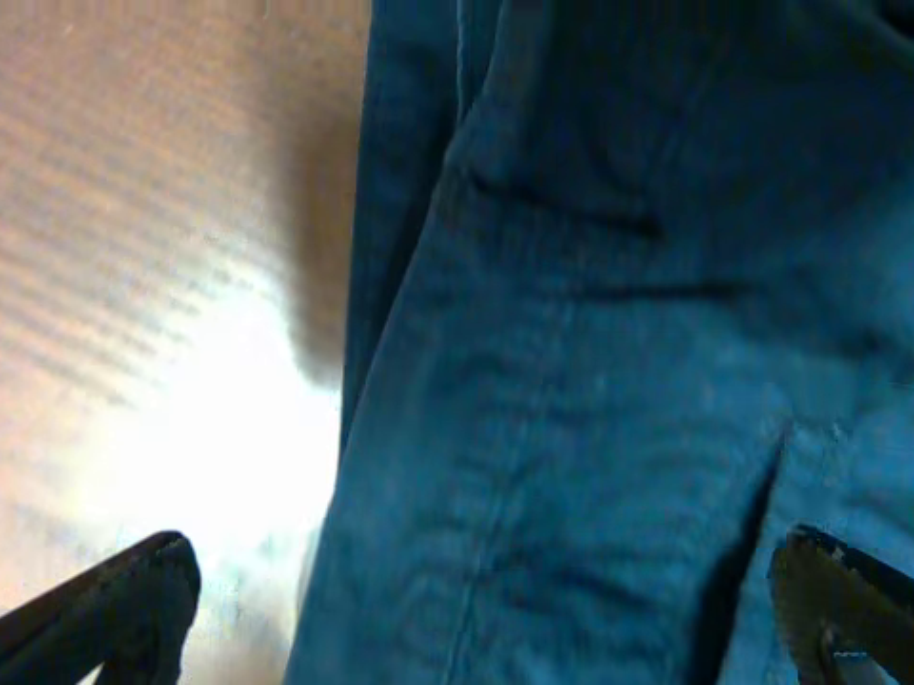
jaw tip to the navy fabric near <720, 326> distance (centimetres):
10.7
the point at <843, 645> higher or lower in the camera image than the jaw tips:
lower
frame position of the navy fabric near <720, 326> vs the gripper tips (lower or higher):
higher
